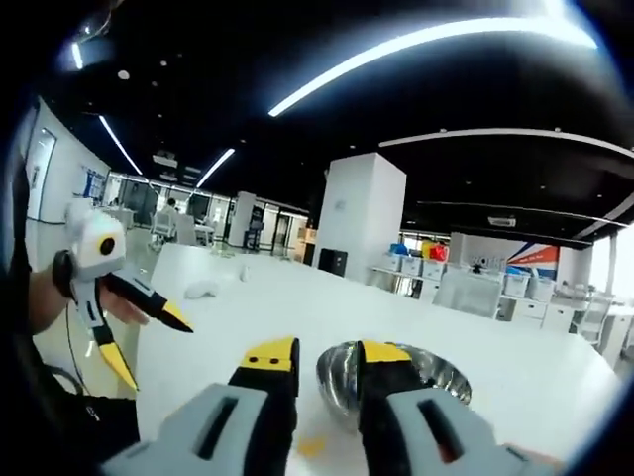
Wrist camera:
Estimate depth: the point at (260, 323). Roughly is fine. around 484 millimeters
Estimate depth: the point at (485, 203). Roughly is fine. around 3894 millimeters
Estimate depth: the point at (310, 302). Roughly is fine. around 757 millimeters
Estimate depth: the point at (173, 337). Roughly is fine. around 290 millimeters
Estimate depth: the point at (233, 296). Roughly is fine. around 636 millimeters
Estimate depth: the point at (485, 257). Roughly is fine. around 6328 millimeters
